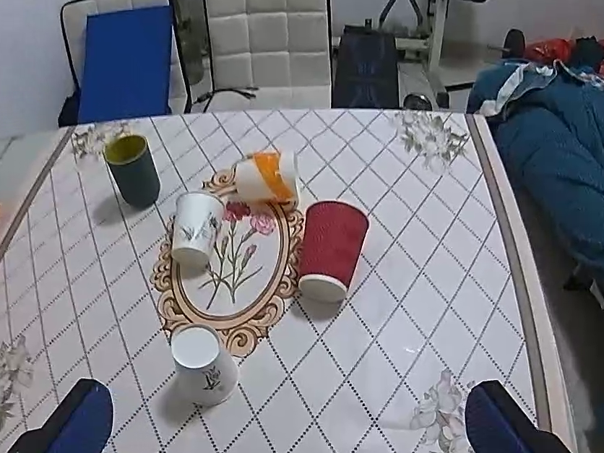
For someone standing behind the camera and looking the same way, is the dark green cup at (128,157) to their left or right?
left
Between the dark green cup at (128,157) and the image centre, which has the larger pixel x-coordinate, the object or the centre?
the centre
